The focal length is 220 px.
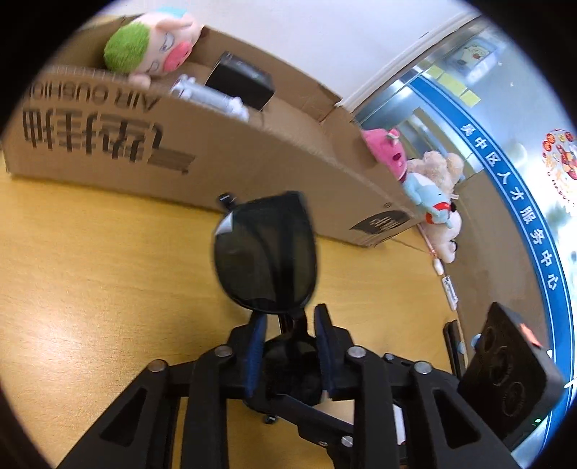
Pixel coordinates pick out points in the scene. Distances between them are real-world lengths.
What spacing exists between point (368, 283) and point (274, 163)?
0.196 meters

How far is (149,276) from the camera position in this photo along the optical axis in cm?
11.3

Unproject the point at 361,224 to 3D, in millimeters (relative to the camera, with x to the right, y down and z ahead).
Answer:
(76, -27, 224)

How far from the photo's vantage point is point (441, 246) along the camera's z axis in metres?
0.569

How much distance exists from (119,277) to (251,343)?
88 millimetres

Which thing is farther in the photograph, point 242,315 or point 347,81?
point 347,81

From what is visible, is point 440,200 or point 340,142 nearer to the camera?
point 340,142

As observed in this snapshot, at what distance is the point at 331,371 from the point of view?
0.072 metres

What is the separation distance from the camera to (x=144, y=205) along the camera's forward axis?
0.129 meters

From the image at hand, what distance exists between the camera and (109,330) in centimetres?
8.4

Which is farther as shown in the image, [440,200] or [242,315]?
[440,200]

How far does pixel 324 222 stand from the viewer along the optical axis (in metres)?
0.207

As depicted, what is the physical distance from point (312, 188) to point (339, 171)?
0.024 m

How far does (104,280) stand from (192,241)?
0.221 feet

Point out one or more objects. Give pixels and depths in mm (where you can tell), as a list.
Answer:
- plush pig [152,47]
- black box [242,81]: 242 mm
- cardboard box [216,144]: 106 mm
- white cable [438,267]

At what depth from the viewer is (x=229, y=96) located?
0.850 ft

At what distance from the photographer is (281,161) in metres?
0.127

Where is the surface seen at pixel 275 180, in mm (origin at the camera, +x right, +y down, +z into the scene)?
(-10, -46, 143)
